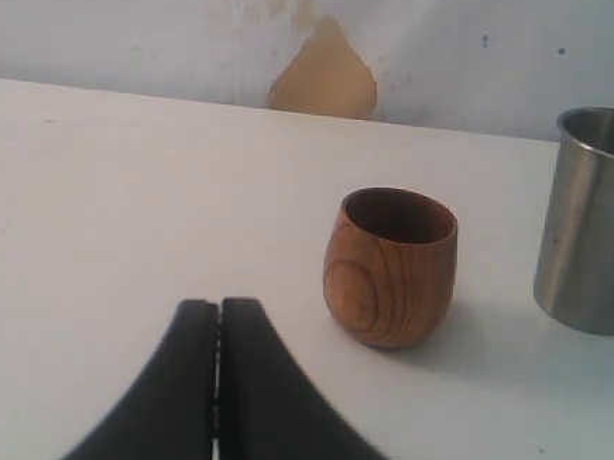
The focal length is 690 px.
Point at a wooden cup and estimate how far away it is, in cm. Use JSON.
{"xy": [393, 246], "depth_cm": 30.4}
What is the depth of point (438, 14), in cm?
56.4
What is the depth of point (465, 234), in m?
0.443
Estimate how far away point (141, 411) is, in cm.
8.0
